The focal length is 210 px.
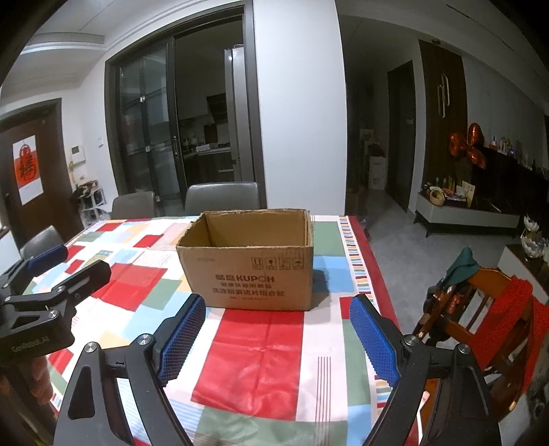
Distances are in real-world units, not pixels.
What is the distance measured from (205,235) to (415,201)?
8.575ft

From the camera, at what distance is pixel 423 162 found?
1.911 m

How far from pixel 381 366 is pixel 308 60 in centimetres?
156.4

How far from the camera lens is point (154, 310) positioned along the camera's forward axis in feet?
1.284

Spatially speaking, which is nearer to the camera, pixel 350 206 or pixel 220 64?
pixel 350 206

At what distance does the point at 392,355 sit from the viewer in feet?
0.210

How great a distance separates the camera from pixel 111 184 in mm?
1653

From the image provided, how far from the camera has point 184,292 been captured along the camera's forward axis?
444 mm

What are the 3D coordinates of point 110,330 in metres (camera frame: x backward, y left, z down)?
(-0.322, 0.368, 0.208)

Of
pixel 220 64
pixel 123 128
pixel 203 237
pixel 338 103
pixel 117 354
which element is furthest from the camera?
pixel 220 64

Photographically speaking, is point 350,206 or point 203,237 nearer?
point 203,237

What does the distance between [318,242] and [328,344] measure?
1.108 ft

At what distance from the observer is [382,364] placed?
0.068m

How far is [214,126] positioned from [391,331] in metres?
4.195

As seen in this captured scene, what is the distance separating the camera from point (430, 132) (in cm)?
168.4

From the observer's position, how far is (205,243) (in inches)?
18.09

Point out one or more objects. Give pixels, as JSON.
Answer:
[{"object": "wooden chair", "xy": [487, 309]}]

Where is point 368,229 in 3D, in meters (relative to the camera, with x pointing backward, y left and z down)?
(-2.151, -0.979, -0.079)
